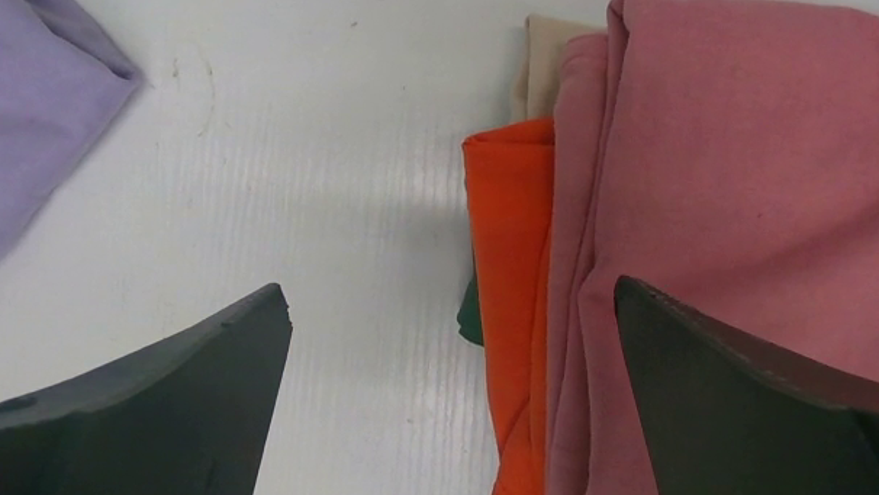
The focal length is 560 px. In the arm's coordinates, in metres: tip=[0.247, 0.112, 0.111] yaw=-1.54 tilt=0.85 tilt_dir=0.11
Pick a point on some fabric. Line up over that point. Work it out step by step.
Fabric: at (64, 80)
Spot straight below the gripper: (470, 264)
Offset right in the image ≈ -0.176 m
Offset up in the image ≈ 0.077 m
Image right, in the arm's axes = (cos(yaw), sin(yaw)) = (cos(-1.54), sin(-1.54)) = (0.031, -1.000)
Image up, in the arm's axes = (-sin(yaw), cos(yaw)) = (1.000, 0.031)
Move = offset right × image right + offset up × image up = -0.176 × (0.031, -1.000) + 0.077 × (1.000, 0.031) = (0.072, 0.178) m
Target = tip + move = (0.247, 0.112) + (0.072, 0.178) = (0.319, 0.290) m
Length of the move = √(0.072² + 0.178²) = 0.192 m
Lined up before the move (within 0.02 m)? 0.192 ≥ 0.02, so no
